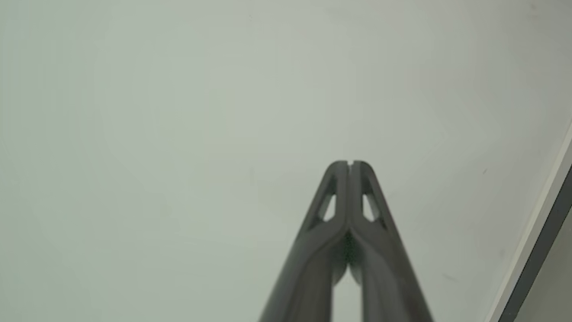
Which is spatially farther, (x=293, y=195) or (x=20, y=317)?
(x=20, y=317)

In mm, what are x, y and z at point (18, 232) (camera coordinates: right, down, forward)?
(-505, 135, 789)

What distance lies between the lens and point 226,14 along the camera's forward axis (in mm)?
540

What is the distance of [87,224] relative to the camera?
30.26 inches

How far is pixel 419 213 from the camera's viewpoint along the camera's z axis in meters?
0.682

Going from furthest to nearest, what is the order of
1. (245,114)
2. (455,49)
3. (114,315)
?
(114,315) > (245,114) > (455,49)

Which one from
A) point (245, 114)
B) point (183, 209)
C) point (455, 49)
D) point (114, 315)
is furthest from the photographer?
point (114, 315)

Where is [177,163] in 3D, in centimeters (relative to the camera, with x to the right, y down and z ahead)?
(-18.6, 0.4, 68.1)

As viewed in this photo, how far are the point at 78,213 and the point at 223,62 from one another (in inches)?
16.38

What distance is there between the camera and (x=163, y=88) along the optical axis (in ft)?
2.003

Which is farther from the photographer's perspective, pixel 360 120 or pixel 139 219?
pixel 139 219

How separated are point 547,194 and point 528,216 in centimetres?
6.2

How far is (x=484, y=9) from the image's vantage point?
48.7cm

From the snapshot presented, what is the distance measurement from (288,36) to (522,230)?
58.9 cm

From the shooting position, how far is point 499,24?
49.5 centimetres

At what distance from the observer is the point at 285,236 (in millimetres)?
740

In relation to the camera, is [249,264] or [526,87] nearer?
[526,87]

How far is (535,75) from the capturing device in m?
0.524

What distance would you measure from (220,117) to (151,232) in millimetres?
293

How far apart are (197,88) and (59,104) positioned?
220 mm

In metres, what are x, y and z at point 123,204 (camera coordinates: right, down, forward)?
(-0.296, 0.080, 0.738)

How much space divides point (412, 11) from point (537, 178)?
0.395 meters

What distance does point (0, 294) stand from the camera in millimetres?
889
